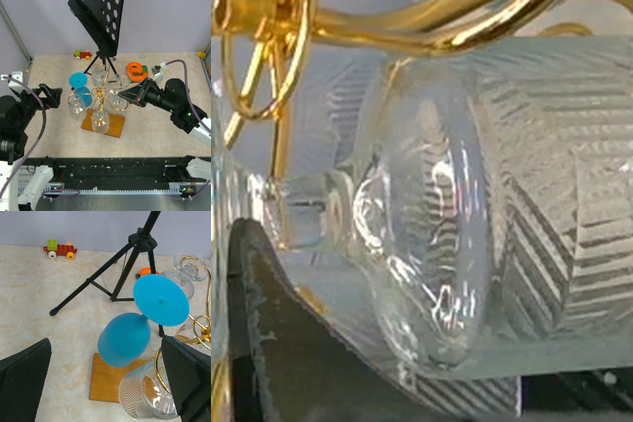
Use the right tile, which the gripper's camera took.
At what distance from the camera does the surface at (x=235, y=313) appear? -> 10.2 cm
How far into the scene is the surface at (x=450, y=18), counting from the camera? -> 23.3 cm
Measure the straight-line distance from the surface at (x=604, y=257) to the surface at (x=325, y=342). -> 6.7 cm
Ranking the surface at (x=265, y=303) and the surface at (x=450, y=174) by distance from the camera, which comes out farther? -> the surface at (x=450, y=174)
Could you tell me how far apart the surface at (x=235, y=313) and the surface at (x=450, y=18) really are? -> 15.0 cm
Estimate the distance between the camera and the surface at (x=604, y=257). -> 14.6 cm
